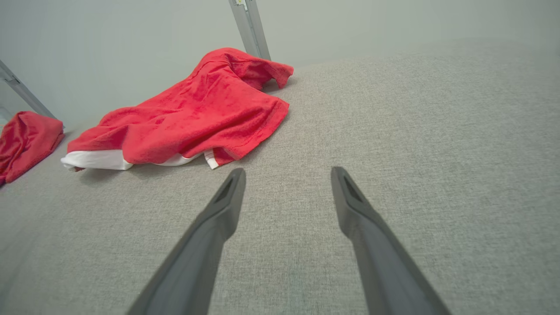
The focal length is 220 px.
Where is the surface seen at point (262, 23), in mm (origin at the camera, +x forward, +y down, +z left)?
(662, -411, 53)

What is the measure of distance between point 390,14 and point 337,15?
0.150 m

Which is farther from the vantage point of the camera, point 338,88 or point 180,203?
point 338,88

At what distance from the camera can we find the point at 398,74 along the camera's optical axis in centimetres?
29.3

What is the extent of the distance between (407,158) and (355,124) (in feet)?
0.211

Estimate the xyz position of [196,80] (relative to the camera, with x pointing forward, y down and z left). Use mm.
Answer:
(297, -105, 115)

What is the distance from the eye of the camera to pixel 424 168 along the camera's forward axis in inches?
6.94

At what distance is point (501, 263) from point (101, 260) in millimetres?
306

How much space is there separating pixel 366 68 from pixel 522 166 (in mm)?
233

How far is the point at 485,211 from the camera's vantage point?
143mm

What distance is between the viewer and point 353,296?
13.0 cm

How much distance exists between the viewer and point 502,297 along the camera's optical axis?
0.113 m

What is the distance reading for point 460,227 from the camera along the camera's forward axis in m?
0.141

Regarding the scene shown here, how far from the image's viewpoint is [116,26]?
2.246ft

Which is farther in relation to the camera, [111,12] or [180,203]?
[111,12]

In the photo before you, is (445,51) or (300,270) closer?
(300,270)

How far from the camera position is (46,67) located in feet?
2.615

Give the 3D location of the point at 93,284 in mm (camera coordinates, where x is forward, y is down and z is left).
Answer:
(179, 110, 161)

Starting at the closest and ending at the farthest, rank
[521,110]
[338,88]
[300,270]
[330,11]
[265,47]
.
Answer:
[300,270], [521,110], [338,88], [330,11], [265,47]

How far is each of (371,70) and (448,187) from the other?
22.4 cm

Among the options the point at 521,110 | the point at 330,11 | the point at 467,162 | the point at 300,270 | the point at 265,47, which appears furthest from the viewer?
the point at 265,47

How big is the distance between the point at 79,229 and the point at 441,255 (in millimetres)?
330

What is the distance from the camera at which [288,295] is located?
0.139 m
